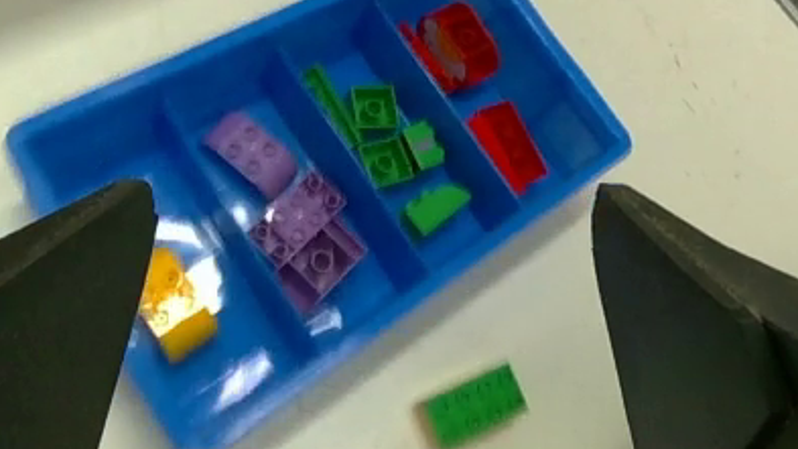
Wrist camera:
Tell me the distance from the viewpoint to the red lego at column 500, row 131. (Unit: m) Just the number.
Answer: 0.580
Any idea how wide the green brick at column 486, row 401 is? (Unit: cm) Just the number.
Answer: 3.1
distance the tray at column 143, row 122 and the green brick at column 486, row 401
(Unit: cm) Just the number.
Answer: 27.3
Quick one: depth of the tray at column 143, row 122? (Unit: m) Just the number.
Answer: 0.489
